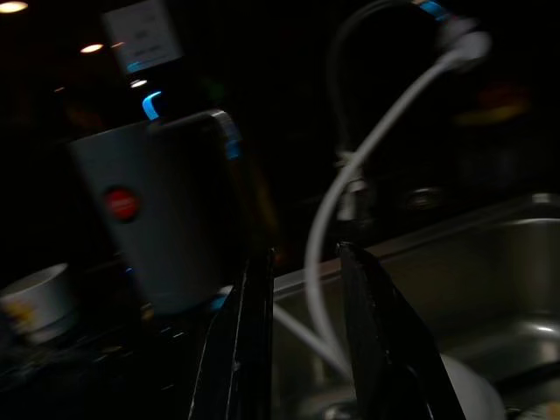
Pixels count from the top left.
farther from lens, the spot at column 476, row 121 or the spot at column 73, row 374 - the spot at column 476, row 121
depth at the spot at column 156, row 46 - 50.5 centimetres
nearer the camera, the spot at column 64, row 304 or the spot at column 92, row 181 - the spot at column 92, row 181
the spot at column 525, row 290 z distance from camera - 51.1 centimetres
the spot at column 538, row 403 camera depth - 44.7 centimetres
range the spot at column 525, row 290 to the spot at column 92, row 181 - 60.2 centimetres
